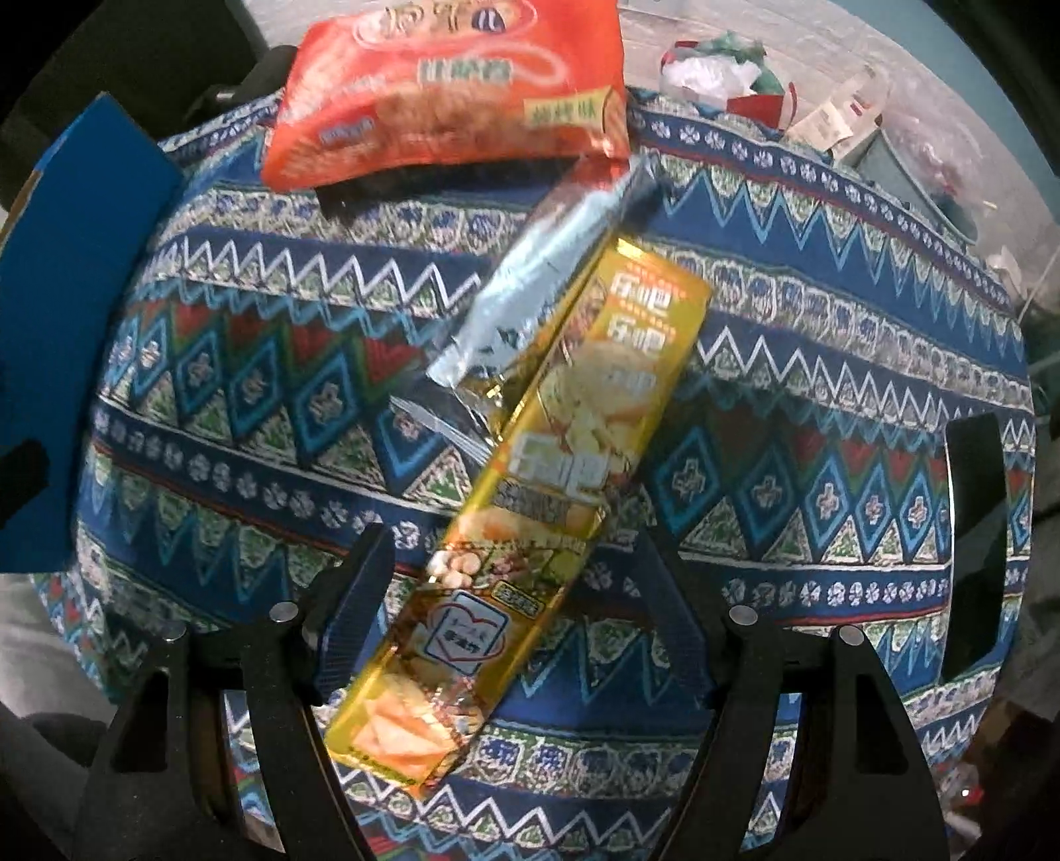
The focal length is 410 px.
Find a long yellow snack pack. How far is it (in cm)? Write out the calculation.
Pixel: (505, 563)
Edge pixels: (471, 492), (586, 558)
Size in pixels = sqrt((586 - 471)^2 + (558 - 492)^2) = 133 px
Physical size ≈ 3.8 cm
Distance from the camera = focal length * physical size / size in pixels = 410 * 3.8 / 133 = 11.7 cm
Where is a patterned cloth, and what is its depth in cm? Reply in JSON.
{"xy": [248, 444], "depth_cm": 14.4}
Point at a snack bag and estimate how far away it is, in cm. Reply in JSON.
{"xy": [458, 82], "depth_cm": 10.8}
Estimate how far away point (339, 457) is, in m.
0.15
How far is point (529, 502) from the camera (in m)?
0.11
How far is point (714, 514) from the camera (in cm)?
14.2
